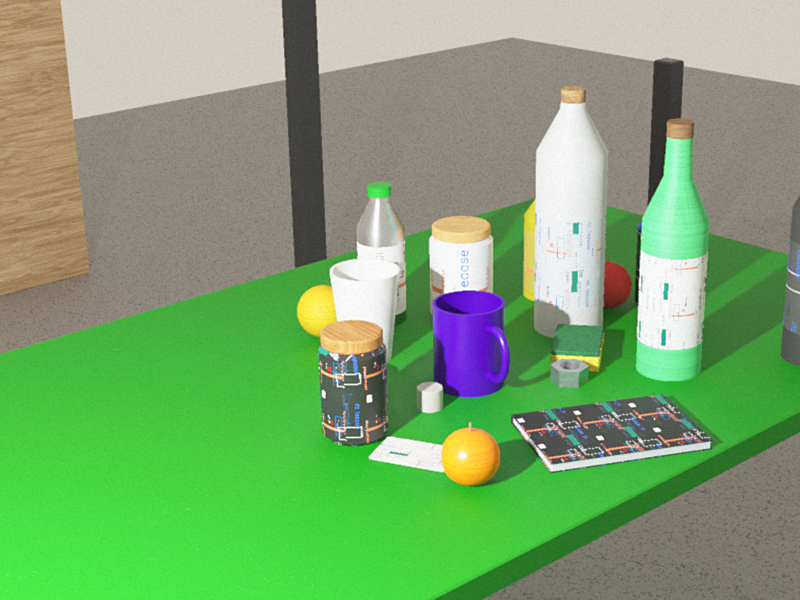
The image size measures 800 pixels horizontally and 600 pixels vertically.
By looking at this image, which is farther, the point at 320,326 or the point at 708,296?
the point at 708,296

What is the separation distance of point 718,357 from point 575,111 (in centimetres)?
34.6

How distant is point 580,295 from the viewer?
173.7 centimetres

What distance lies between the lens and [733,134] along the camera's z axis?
5.67 meters

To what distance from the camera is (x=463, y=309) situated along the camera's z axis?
164.7cm

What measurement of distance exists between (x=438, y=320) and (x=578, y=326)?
0.23 meters

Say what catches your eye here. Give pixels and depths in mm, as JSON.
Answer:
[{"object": "cylinder", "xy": [429, 397], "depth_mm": 1556}, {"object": "jar", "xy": [353, 382], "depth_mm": 1456}]

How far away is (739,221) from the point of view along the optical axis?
15.018 feet

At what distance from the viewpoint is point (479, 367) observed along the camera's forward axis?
5.211 feet

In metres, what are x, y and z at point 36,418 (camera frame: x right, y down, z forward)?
(-0.410, 0.134, 1.572)

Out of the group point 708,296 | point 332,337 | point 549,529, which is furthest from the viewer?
point 708,296

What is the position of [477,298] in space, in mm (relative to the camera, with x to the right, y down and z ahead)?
(91, -2, 1640)

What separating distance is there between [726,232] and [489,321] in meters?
3.06

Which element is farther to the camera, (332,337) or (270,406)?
(270,406)

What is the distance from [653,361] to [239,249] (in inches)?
114.44

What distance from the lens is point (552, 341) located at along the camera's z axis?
1752 millimetres

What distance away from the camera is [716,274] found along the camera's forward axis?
1971 millimetres

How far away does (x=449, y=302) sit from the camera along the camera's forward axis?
163.7 cm
